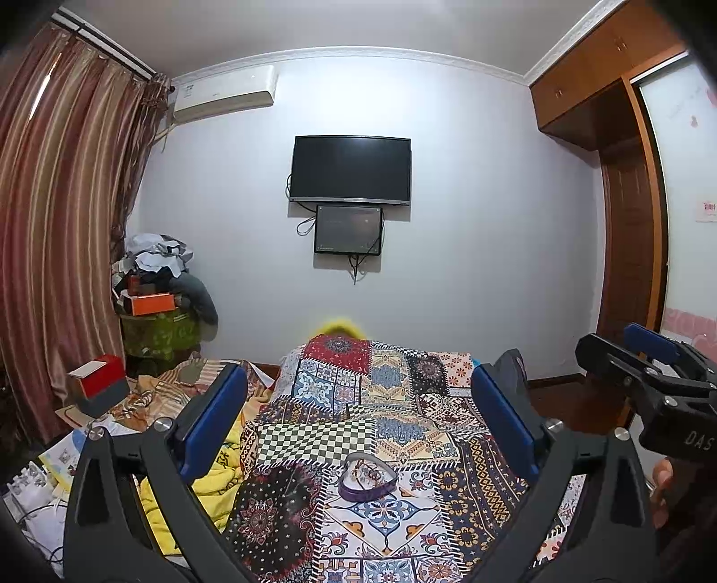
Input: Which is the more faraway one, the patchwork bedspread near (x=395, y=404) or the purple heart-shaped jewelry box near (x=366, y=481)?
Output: patchwork bedspread
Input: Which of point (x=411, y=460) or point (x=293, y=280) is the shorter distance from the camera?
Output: point (x=411, y=460)
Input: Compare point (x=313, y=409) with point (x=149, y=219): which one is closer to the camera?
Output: point (x=313, y=409)
